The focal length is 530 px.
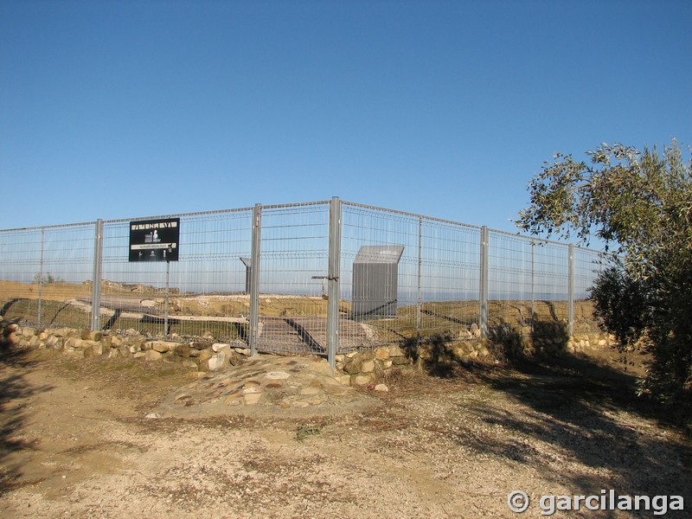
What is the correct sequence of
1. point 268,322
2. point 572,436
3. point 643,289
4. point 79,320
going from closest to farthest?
point 572,436 → point 643,289 → point 268,322 → point 79,320

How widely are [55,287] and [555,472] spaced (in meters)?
10.9

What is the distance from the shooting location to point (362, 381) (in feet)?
24.9

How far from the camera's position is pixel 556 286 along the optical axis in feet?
41.2

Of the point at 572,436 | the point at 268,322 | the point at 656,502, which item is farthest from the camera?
the point at 268,322

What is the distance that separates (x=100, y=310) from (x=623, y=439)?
30.2 ft

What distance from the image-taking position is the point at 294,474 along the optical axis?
14.2 feet

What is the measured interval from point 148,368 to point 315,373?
11.0 feet

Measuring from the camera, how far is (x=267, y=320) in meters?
8.42

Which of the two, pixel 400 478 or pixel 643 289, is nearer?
pixel 400 478

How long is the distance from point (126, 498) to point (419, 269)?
5.60 meters

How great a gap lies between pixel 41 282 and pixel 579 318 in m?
12.9

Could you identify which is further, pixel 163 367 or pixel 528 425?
pixel 163 367

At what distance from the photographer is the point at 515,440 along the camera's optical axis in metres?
5.25

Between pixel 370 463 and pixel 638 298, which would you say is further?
pixel 638 298

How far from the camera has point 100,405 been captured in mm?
6941

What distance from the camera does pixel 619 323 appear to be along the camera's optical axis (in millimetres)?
7793

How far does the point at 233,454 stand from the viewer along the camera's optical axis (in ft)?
15.8

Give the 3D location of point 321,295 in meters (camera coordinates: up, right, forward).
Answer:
(-0.51, -0.35, 7.53)

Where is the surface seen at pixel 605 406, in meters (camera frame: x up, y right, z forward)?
(-1.94, 3.43, 6.99)

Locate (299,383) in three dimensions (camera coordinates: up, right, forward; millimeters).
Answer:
(-1574, -587, 6707)

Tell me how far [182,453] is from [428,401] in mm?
3267

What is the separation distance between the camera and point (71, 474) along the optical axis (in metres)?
4.43
